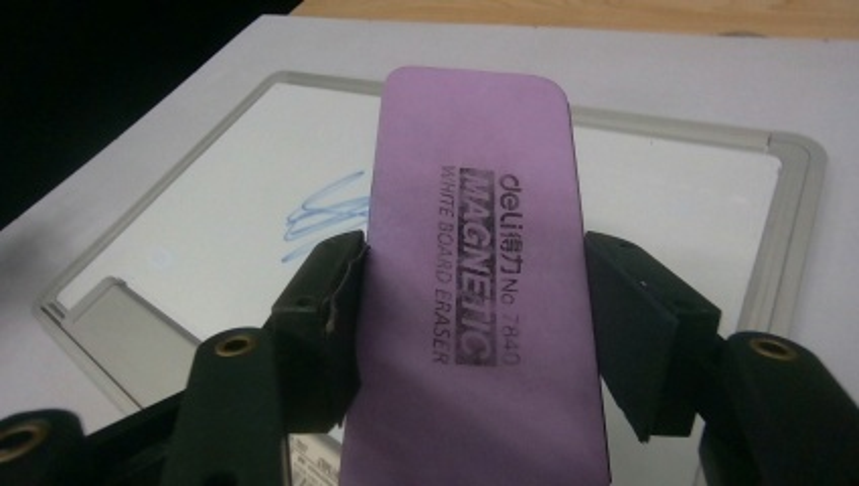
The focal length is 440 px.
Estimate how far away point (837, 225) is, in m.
0.208
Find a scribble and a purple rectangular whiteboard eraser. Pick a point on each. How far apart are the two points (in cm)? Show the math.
Scribble: pixel (323, 213), depth ≈ 30.8 cm
Purple rectangular whiteboard eraser: pixel (475, 412), depth ≈ 8.2 cm
Difference across the image ≈ 9.7 cm
Depth difference = 30.8 - 8.2 = 22.6 cm
Total distance = sqrt(difference across the image^2 + depth difference^2) = sqrt(9.7^2 + 22.6^2) = 24.6 cm
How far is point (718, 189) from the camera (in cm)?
23.0
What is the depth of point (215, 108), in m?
0.473
